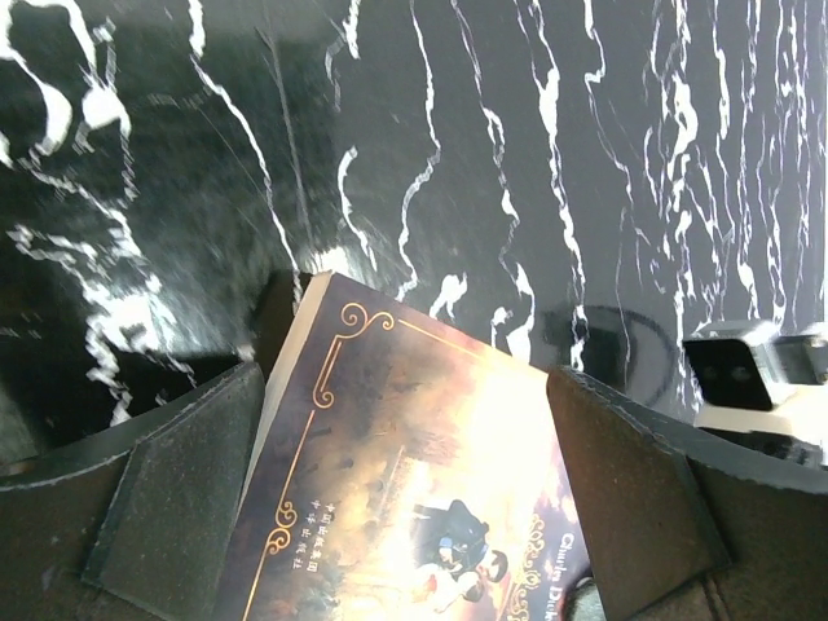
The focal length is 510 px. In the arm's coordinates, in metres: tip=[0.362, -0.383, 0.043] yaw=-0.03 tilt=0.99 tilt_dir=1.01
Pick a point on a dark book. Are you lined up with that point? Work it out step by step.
Dark book: pixel (409, 497)
Going straight down, the gripper lands at: (400, 378)
Gap right in the picture ≈ 0.002 m
Gap up in the picture ≈ -0.037 m
Picture right, in the arm's axes = (cos(yaw), sin(yaw)) = (cos(-0.03), sin(-0.03)) = (1.000, -0.030)
Picture up, in the arm's axes = (-sin(yaw), cos(yaw)) = (0.030, 1.000)
Move = gap right · picture right + gap up · picture up = 0.002 · (1.000, -0.030) + (-0.037) · (0.030, 1.000) = (0.001, -0.037) m
Goal = tip + move = (0.362, -0.383) + (0.001, -0.037) = (0.363, -0.420) m
Distance to move = √(0.001² + (-0.037)²) = 0.037 m
Lined up (within 0.02 m)? 0.037 ≥ 0.02, so no
